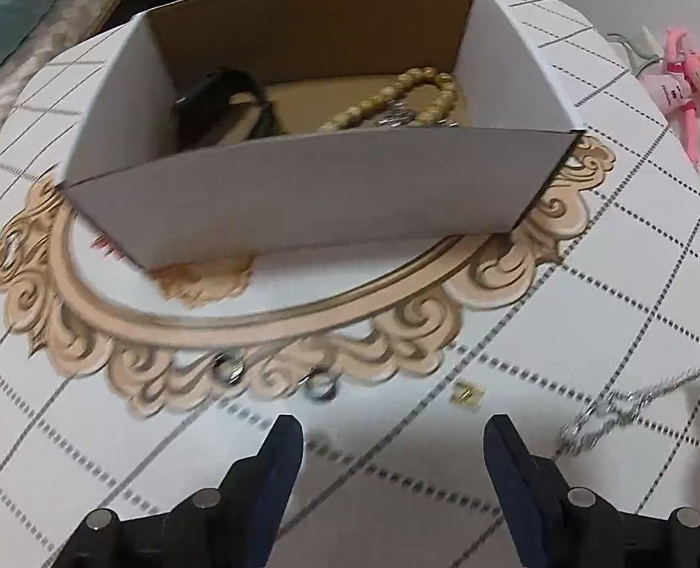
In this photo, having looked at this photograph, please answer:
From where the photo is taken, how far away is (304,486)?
130 millimetres

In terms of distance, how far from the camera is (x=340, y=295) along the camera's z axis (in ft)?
0.518

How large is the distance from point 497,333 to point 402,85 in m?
0.142

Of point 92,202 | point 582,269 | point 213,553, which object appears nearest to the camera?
point 213,553

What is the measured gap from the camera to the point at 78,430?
136 millimetres

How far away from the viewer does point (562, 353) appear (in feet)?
0.483

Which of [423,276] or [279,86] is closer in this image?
[423,276]

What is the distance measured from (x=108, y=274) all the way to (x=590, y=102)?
0.308 metres

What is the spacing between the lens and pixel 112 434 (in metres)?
0.136

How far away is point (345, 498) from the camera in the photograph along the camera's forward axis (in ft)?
0.421

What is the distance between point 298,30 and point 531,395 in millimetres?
209

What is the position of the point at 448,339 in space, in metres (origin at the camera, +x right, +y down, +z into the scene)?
(0.039, 0.022, 0.150)

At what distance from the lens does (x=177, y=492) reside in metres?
0.128

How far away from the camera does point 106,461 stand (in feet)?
0.432

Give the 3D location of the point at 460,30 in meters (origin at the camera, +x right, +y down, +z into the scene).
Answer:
(0.056, -0.143, 0.177)

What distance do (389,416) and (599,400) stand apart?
0.094 metres

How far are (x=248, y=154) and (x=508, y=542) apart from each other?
0.166m

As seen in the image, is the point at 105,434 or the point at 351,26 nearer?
the point at 105,434

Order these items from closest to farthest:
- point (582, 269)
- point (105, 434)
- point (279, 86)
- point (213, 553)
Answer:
point (213, 553), point (105, 434), point (582, 269), point (279, 86)

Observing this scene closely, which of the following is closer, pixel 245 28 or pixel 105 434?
pixel 105 434

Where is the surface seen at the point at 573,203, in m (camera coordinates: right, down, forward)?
(0.115, -0.045, 0.176)

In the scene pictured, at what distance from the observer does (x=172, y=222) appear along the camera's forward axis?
0.432 feet

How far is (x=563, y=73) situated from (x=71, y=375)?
35.0 centimetres
